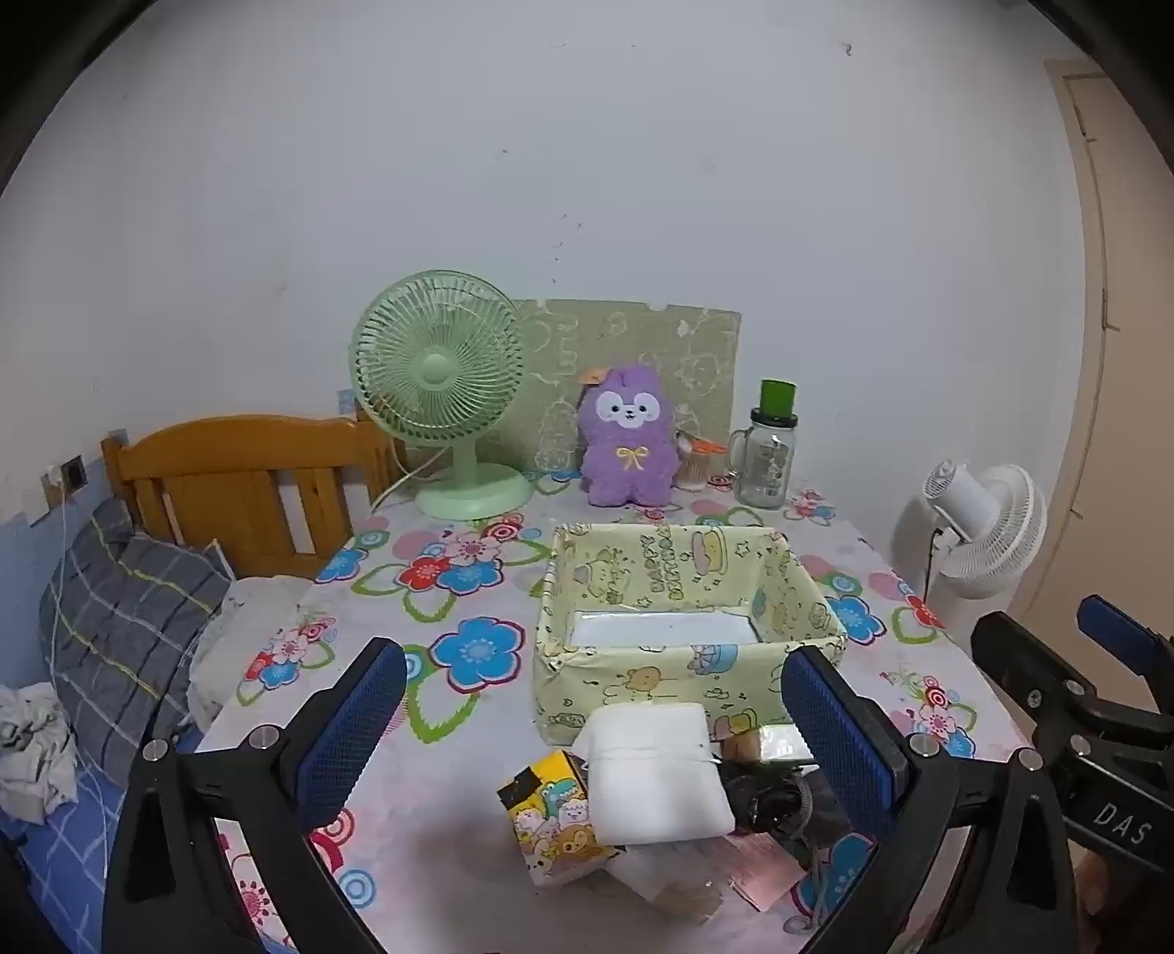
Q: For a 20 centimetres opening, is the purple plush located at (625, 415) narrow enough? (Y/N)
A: Y
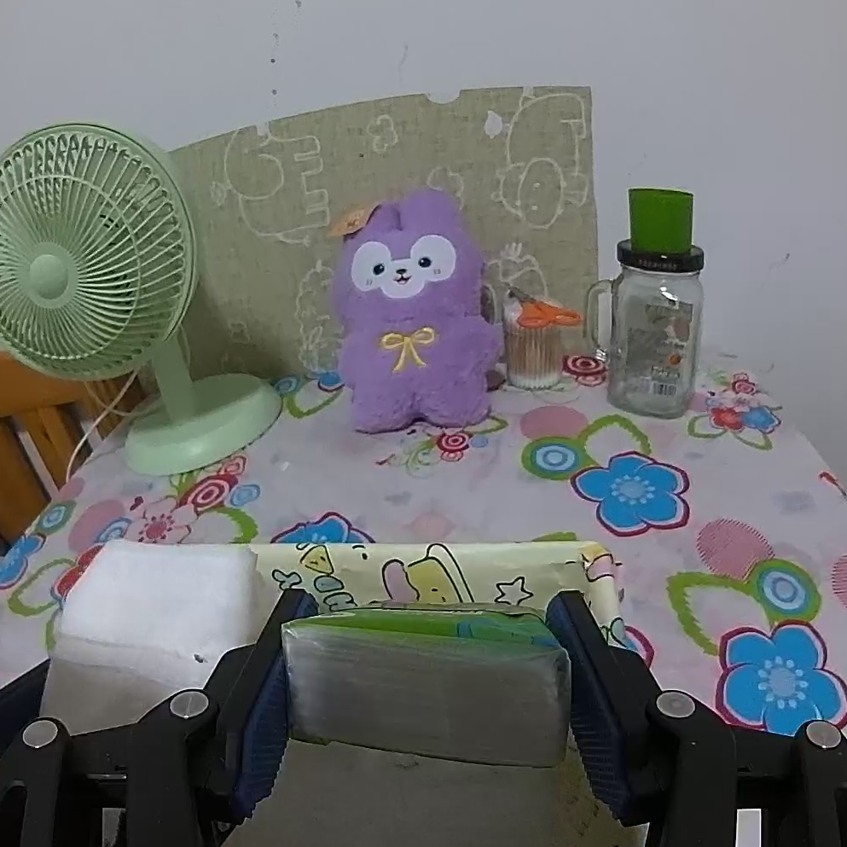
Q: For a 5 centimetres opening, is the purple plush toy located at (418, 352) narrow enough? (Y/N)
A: N
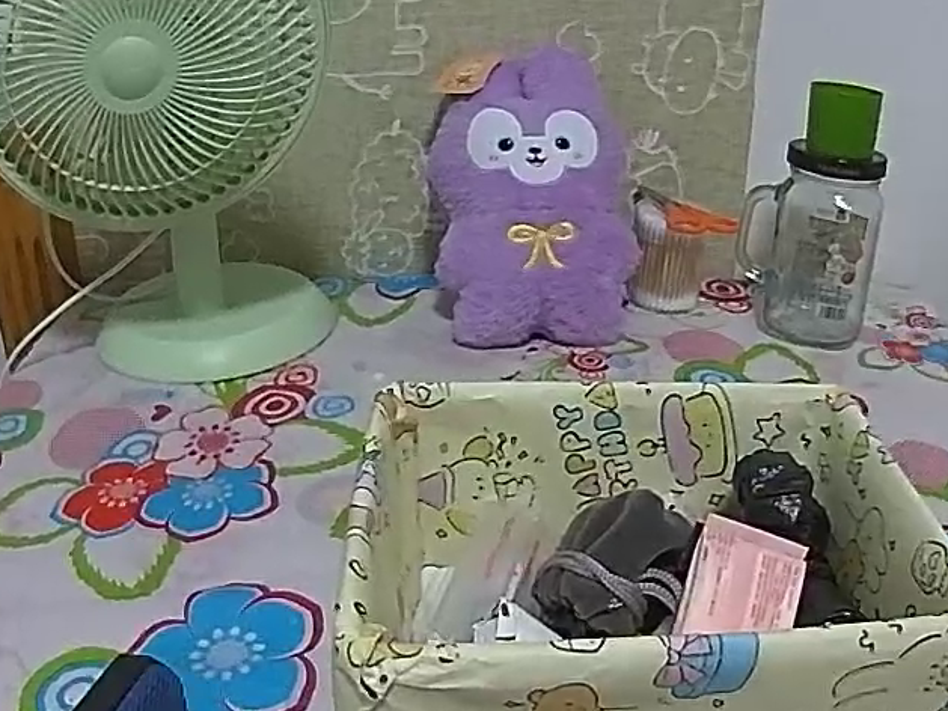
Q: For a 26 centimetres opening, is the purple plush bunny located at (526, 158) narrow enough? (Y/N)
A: Y
